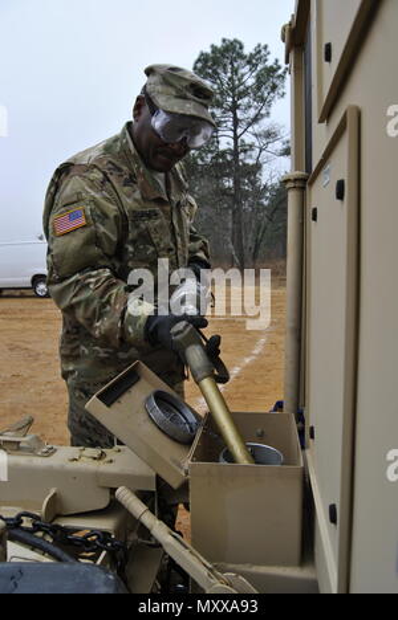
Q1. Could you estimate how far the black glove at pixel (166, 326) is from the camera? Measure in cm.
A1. About 214.3 cm

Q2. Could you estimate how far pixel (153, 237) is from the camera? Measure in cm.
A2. About 256.8 cm

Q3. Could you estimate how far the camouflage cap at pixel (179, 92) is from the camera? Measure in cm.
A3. About 235.5 cm

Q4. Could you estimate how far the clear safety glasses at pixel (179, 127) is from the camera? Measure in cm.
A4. About 237.7 cm

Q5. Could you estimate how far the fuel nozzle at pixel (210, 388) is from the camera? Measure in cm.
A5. About 203.5 cm

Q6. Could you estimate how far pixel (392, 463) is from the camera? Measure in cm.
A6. About 140.2 cm

